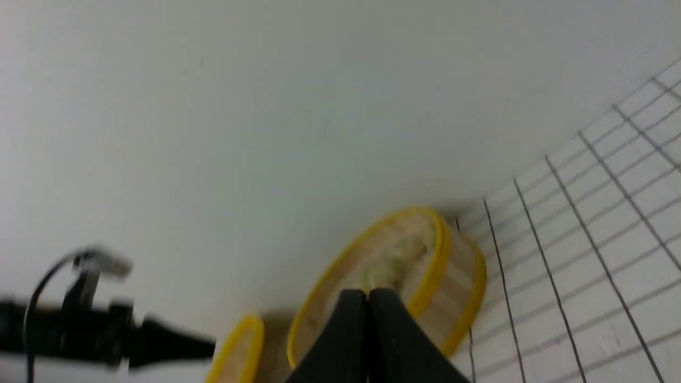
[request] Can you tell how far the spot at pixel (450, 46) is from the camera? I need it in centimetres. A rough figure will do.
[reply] 55 cm.
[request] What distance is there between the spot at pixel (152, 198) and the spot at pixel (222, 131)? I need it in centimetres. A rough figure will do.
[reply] 16 cm.
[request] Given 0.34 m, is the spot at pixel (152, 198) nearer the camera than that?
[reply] No.
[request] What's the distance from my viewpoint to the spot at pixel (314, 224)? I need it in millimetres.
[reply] 686 mm.
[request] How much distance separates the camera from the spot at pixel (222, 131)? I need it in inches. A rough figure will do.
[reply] 25 in.
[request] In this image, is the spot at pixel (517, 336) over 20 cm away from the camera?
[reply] Yes.
